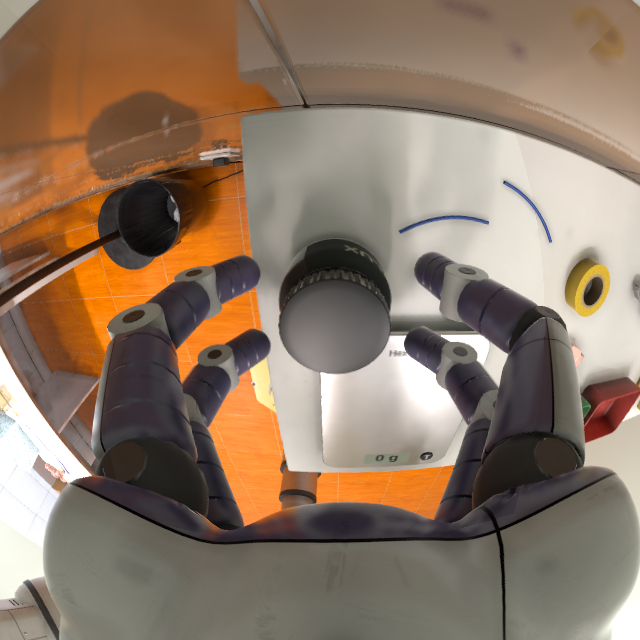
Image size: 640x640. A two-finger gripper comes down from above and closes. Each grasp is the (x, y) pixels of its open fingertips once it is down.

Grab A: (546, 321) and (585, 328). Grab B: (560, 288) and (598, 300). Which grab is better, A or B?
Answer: B

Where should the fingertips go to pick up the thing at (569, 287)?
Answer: [[567, 316], [600, 252]]

